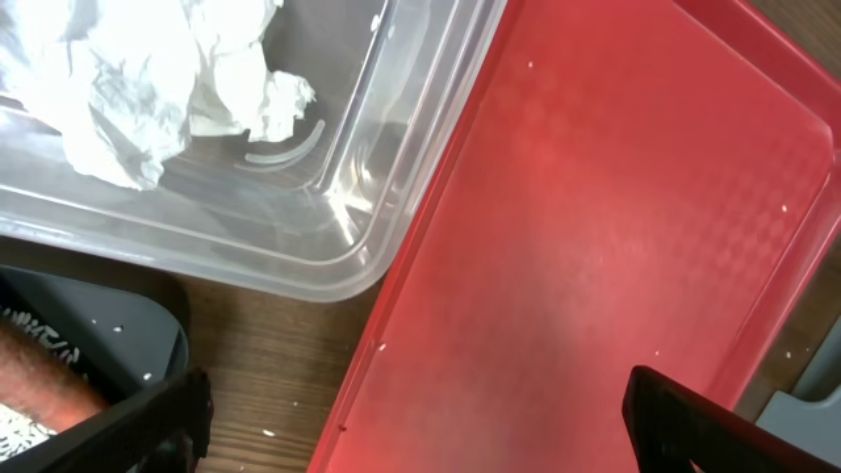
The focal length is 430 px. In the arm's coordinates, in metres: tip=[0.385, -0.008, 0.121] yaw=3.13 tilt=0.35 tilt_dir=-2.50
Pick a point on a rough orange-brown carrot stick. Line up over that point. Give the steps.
Rough orange-brown carrot stick: pixel (45, 392)
Where the gripper would land: (347, 242)
Offset right in the picture ≈ -0.134 m
Offset up in the picture ≈ -0.056 m
Picture right, in the arm's axes = (cos(yaw), sin(yaw)) = (cos(3.13), sin(3.13)) = (-1.000, 0.012)
Picture up, in the arm's axes = (-sin(yaw), cos(yaw)) = (-0.012, -1.000)
Move = offset right * picture right + offset up * picture up = -0.134 * (-1.000, 0.012) + (-0.056) * (-0.012, -1.000) = (0.135, 0.054) m
New position = tip + move = (0.385, -0.008) + (0.135, 0.054) = (0.520, 0.046) m
Length of the move = sqrt(0.135^2 + 0.054^2) = 0.145 m
Lined up to begin with (within 0.02 m)? 0.145 >= 0.02, so no
